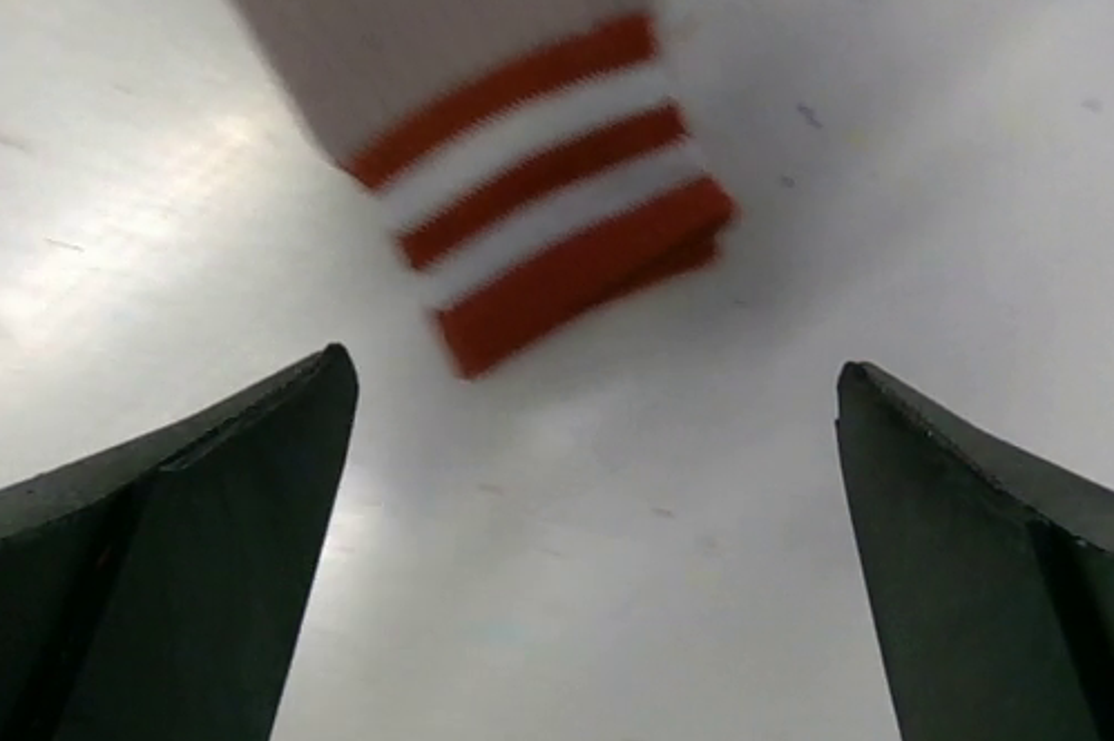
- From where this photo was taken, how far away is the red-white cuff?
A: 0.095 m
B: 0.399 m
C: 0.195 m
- C
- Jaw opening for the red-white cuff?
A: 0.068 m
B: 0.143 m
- A
